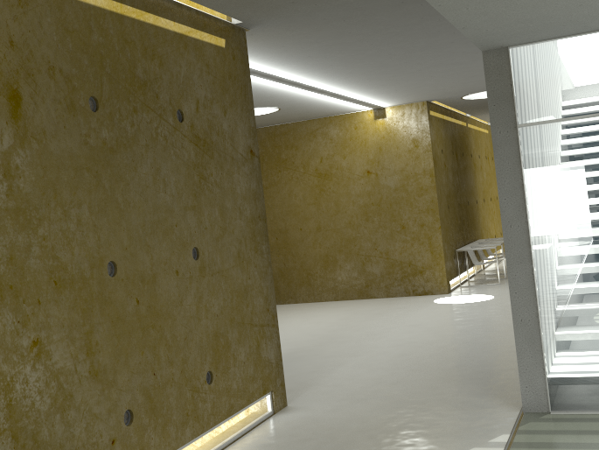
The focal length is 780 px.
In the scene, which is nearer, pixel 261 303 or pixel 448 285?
pixel 261 303

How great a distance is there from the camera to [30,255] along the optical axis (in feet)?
13.3

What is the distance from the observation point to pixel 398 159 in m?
13.4

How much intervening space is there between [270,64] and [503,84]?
3354 mm

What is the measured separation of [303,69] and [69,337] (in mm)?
5441

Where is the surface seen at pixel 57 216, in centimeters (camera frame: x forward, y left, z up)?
(427, 133, 5)

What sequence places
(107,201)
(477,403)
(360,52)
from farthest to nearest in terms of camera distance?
1. (360,52)
2. (477,403)
3. (107,201)

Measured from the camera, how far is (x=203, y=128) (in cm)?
588

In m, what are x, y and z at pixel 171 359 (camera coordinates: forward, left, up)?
(5.19, 0.85, -0.89)

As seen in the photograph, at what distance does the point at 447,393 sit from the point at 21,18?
447 centimetres

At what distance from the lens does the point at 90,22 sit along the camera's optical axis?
4707mm

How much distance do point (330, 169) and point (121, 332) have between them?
9.42m

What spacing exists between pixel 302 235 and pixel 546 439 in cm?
921

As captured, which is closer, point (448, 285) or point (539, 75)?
point (539, 75)

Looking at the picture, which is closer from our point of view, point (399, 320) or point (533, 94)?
point (533, 94)

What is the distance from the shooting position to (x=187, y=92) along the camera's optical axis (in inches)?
225

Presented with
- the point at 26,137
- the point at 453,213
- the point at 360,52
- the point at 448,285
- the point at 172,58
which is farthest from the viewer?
the point at 453,213

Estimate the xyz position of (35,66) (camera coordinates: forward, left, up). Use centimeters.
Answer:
(422, 144, 87)

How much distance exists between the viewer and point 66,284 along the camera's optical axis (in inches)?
169

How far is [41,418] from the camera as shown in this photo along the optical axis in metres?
4.02

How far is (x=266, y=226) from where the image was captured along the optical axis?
22.2 ft

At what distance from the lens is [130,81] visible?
16.6 ft

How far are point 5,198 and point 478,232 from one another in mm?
13667
